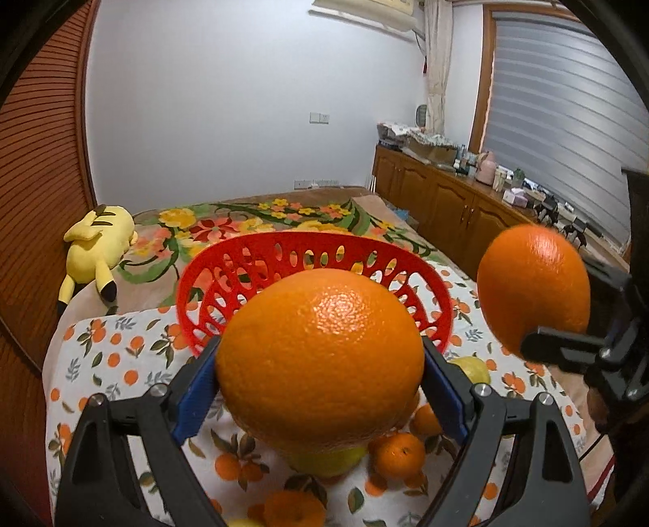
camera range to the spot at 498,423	2 inches
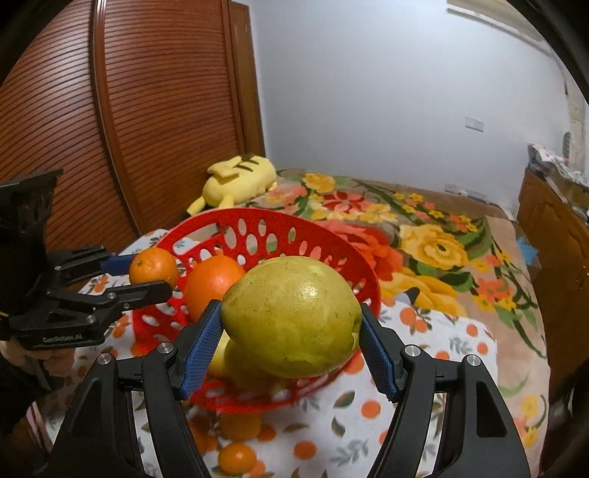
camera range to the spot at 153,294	6 inches
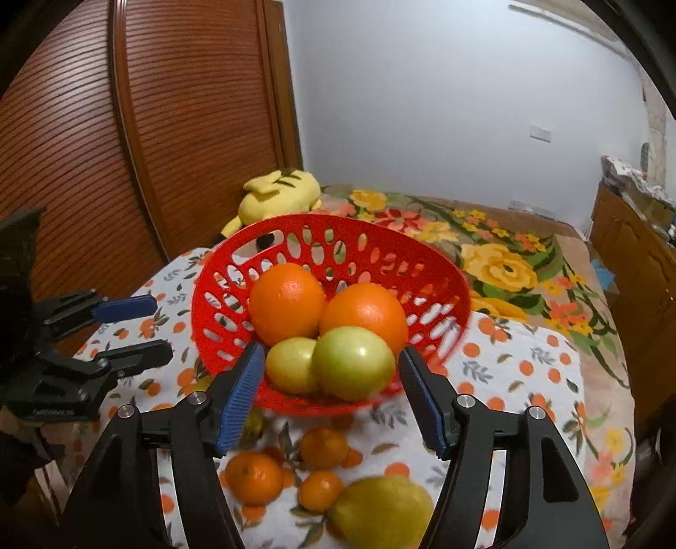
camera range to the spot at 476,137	57 inches
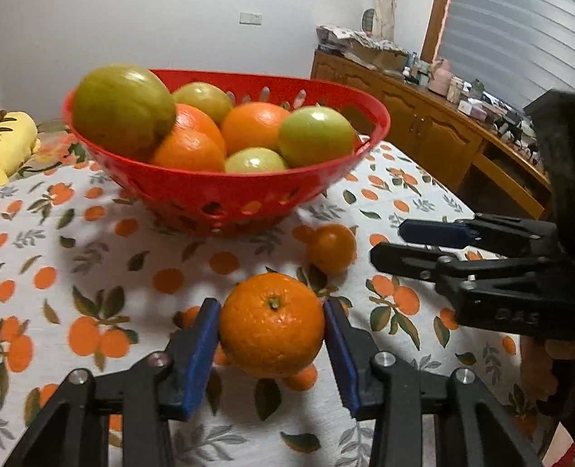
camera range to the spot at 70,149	29 inches
